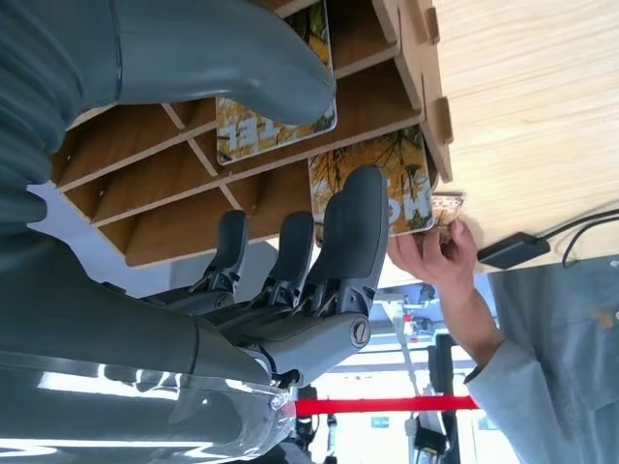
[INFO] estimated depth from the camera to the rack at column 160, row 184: 224 millimetres
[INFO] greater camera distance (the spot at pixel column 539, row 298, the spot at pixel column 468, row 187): The spot at pixel column 539, row 298
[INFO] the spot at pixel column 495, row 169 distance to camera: 388 millimetres
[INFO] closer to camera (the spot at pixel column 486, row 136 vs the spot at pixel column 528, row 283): The spot at pixel column 486, row 136
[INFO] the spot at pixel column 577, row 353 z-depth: 664 millimetres
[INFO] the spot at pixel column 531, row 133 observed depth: 341 millimetres
